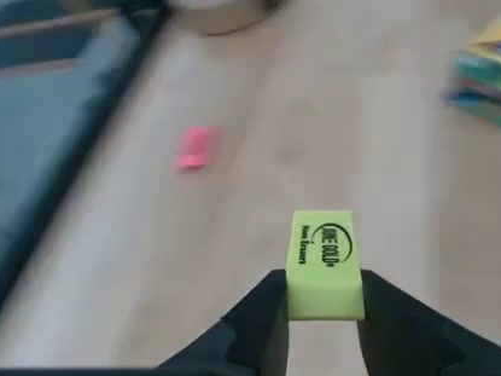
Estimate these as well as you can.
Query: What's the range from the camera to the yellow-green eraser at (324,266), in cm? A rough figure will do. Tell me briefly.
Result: Measured from the camera, the yellow-green eraser at (324,266) is 10 centimeters away.
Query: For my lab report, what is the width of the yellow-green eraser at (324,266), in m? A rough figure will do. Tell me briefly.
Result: The real width of the yellow-green eraser at (324,266) is roughly 0.02 meters.
